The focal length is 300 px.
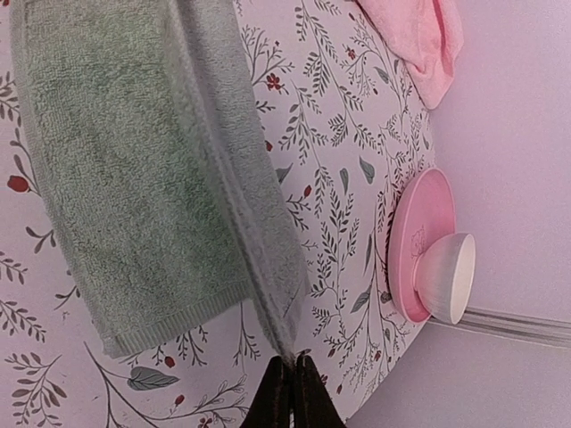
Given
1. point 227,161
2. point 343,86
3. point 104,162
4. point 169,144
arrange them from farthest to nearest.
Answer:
point 343,86 → point 227,161 → point 169,144 → point 104,162

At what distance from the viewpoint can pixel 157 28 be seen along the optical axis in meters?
0.140

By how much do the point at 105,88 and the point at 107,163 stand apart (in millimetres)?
39

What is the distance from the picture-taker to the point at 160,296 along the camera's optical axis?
6.06 inches

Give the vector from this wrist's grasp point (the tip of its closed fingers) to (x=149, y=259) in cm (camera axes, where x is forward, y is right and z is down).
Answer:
(5.7, -7.5, -2.7)

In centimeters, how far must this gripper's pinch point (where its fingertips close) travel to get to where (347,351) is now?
21.6

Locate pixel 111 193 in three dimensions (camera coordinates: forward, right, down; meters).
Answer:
(0.134, -0.087, -0.010)

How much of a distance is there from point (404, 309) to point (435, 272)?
0.190 ft

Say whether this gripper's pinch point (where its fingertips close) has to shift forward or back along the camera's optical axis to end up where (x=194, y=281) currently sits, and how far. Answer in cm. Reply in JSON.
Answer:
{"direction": "forward", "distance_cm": 7.5}

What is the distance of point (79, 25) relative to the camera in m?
0.111

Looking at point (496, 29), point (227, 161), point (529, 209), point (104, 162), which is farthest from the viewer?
point (529, 209)

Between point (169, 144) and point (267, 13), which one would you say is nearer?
point (169, 144)

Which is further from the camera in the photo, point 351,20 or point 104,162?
point 351,20

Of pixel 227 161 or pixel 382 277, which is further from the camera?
pixel 382 277

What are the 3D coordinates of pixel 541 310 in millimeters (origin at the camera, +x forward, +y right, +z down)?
(366, 425, 165)

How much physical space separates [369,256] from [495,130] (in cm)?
27.6

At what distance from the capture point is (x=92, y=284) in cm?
12.7

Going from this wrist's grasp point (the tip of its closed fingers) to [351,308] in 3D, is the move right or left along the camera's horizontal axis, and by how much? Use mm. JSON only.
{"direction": "right", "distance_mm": 61}

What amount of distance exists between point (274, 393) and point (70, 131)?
14.1 cm

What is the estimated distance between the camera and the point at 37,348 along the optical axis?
105mm

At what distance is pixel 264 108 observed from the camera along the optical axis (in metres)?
0.198

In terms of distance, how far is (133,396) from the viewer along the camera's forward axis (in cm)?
14.0

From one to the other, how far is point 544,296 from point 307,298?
0.426m

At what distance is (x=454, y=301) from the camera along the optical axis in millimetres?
352

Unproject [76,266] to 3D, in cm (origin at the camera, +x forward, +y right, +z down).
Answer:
(12.2, -10.2, 2.6)

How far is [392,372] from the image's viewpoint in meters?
0.408

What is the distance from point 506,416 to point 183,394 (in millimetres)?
401
